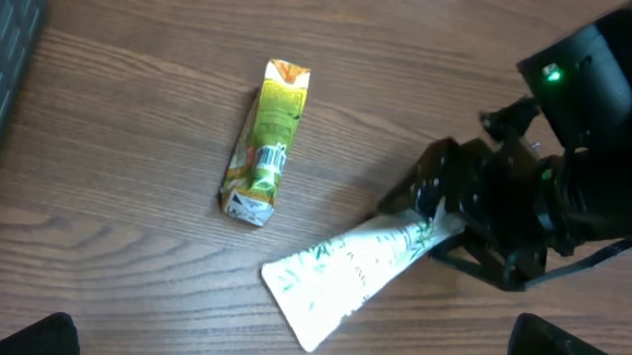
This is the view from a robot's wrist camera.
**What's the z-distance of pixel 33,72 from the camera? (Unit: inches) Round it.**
13 in

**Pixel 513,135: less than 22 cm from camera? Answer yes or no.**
no

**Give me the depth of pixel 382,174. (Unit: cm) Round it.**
41 cm

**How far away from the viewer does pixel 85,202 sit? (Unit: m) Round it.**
0.31 m

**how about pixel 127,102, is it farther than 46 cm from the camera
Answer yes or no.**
no

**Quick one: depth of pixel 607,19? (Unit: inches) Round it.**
8 in

